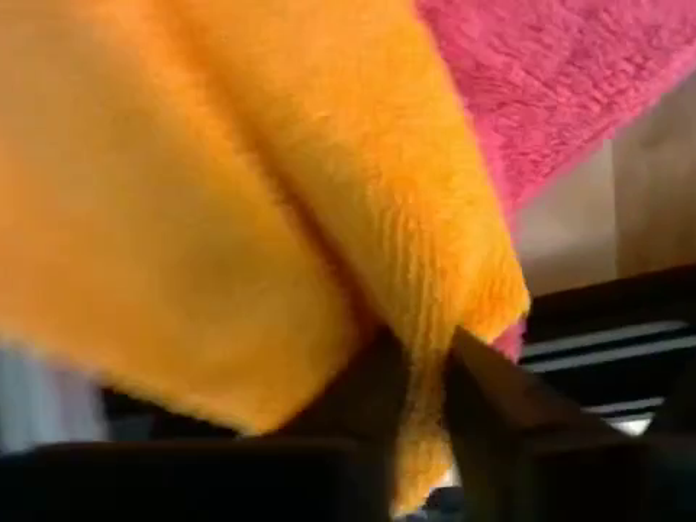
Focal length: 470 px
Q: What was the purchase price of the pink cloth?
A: The price of the pink cloth cannot be determined from the photo.
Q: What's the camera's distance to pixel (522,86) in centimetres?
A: 11.6
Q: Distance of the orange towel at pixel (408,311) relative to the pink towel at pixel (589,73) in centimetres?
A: 7.7
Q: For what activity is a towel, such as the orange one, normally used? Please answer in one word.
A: Drying
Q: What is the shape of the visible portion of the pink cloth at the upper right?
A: Roughly triangular
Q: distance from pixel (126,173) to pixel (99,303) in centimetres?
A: 4.0
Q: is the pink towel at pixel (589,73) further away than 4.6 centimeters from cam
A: Yes
